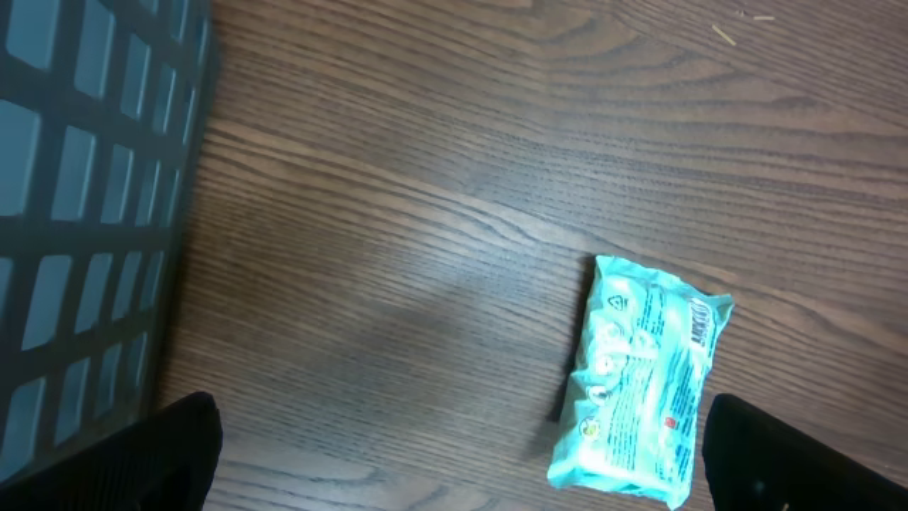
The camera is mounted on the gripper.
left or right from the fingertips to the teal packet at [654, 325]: Right.
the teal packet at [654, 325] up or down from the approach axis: Down.
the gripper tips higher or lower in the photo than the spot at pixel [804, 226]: Lower.
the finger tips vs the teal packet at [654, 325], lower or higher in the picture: Lower.
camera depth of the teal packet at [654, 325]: 25cm.
